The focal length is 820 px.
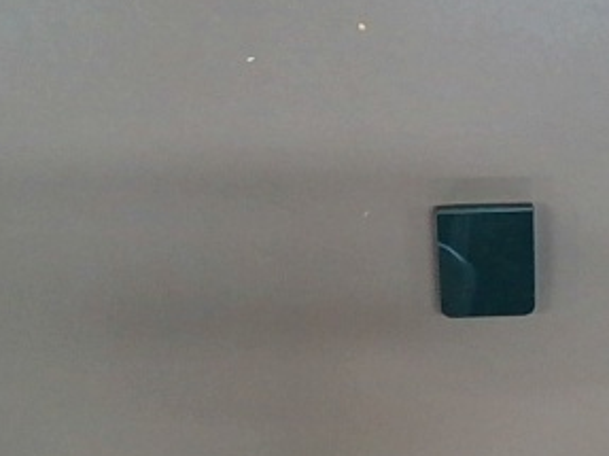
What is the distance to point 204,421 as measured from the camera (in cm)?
67.8

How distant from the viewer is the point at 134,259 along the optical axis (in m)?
0.661

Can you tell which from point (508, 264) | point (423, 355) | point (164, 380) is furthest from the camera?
point (164, 380)

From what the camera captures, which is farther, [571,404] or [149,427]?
[149,427]

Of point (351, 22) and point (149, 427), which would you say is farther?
point (149, 427)

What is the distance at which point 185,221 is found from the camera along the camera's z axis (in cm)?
64.5

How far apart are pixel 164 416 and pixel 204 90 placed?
26.4cm

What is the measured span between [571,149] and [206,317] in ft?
1.005

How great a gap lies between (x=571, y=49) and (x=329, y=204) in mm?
207

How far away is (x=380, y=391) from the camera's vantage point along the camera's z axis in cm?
64.2

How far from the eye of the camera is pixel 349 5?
586mm

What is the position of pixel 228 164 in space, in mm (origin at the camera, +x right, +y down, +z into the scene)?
(-54, -46, 629)

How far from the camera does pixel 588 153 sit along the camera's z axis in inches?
22.44

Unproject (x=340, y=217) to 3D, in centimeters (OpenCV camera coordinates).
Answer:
(2.8, -0.7, 62.0)

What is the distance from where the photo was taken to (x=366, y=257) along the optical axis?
622 mm

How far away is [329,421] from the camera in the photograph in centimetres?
65.6

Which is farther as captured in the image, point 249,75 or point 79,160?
point 79,160

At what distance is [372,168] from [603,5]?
19.8 cm

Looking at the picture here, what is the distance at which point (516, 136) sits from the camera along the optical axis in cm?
57.9

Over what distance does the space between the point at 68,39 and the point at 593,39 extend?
0.373 meters

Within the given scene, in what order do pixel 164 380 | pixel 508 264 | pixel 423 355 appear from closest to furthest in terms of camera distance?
pixel 508 264
pixel 423 355
pixel 164 380

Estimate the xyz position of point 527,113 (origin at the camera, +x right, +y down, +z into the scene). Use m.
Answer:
(0.159, -0.082, 0.574)

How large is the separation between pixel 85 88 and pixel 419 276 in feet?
0.917
